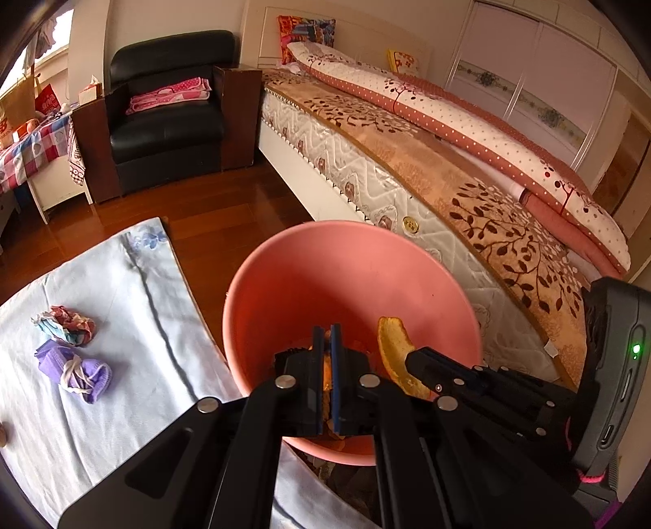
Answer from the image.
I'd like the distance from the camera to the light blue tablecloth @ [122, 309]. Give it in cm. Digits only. 17.3
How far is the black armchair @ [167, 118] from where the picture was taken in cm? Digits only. 80.8
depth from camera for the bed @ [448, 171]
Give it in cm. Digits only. 49.6
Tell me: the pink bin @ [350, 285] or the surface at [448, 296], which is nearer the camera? surface at [448, 296]
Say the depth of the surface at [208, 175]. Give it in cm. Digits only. 113.1
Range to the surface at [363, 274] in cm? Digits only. 30.0
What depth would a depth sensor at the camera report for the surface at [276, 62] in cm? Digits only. 122.4
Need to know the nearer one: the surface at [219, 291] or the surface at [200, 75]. surface at [219, 291]
